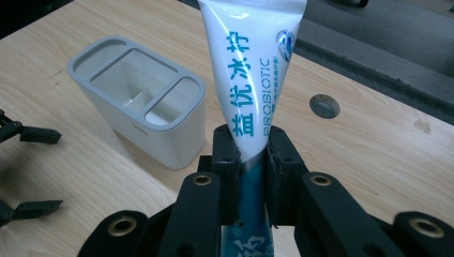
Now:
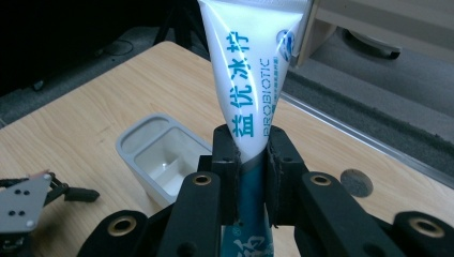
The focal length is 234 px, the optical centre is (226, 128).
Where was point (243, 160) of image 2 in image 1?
moved
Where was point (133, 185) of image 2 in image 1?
[98, 124]
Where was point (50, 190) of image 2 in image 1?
[0, 127]
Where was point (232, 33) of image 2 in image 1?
moved
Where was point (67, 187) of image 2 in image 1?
[21, 126]
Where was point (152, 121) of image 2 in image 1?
[108, 45]
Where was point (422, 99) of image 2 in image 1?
[387, 46]
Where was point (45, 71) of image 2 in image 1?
out of view
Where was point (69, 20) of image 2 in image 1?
out of view
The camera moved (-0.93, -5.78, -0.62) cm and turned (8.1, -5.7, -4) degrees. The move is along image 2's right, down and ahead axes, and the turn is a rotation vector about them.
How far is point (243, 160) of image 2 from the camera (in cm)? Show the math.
Match in image 1: it moved, so can't triangulate
Estimated depth ≈ 9.0 cm
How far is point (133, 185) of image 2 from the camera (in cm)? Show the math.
Match in image 1: (98, 124)
Lens distortion: small
Corrected for the turn = (98, 124) rotated by (-8.1, 5.7, 4) degrees = (126, 149)
Parallax in y = 149 - 185 = -36 px
Pixels from centre = 149 - 128 = 21 px
Depth = (focal length × move down - pixels from centre × move ahead) / parallax = (234 × (-5.78) - 21 × (-0.62)) / (-36) = (-1352.52 - (-13.02)) / (-36) = -1339.5 / (-36) = 37.2 cm
